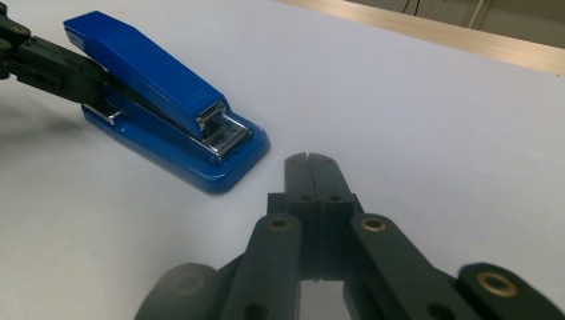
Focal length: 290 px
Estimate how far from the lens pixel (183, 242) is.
It's roughly 5.2 in from the lens.

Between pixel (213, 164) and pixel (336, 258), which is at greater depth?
pixel (213, 164)

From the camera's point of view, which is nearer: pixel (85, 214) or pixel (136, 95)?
pixel (85, 214)

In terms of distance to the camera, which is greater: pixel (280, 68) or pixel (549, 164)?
My answer is pixel (280, 68).

